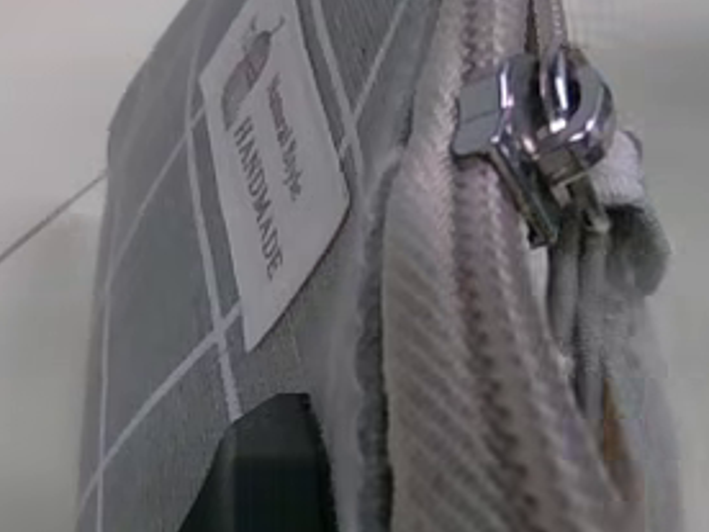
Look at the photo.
- Looking at this photo, what's the depth of the zipper seen at (543, 134), in metres? Round it. Number only.
= 0.08
- Depth-wise, how much farther is the spot at (168, 217) than the spot at (417, 127), in metres? Round it. Number only.
= 0.06
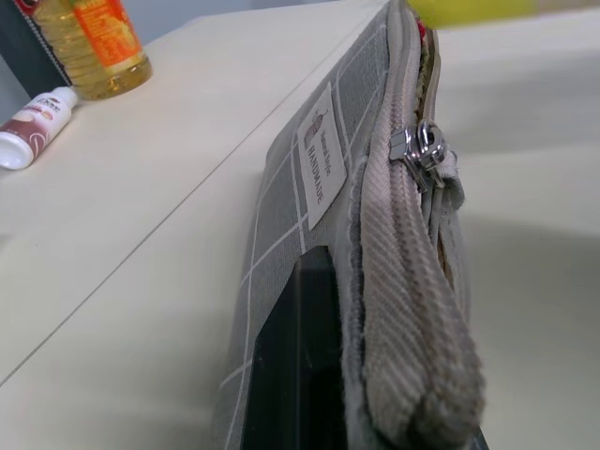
- Looking at this photo, what's the depth of the spot at (205, 342), in metres? Round it. Number only.
= 0.17
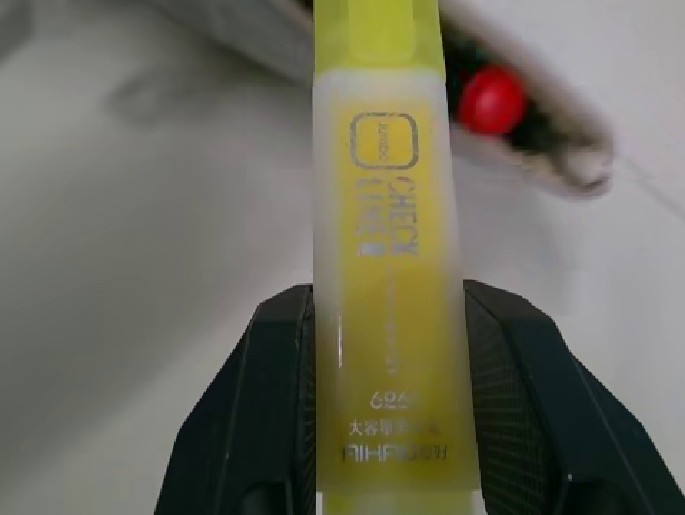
- Looking at this photo, what's the depth of the spot at (366, 72), in metres? Round it. Number only.
= 0.10
